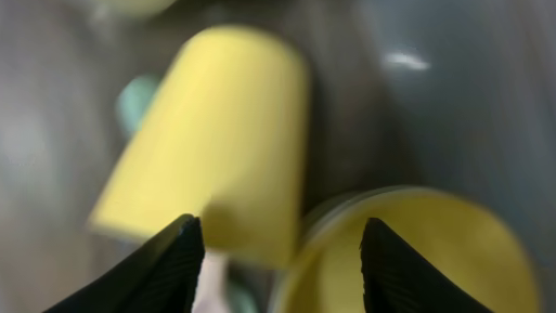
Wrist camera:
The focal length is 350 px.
What's the distance from the claw tips to the round yellow bowl @ x=452, y=231? -> About 0.086 metres
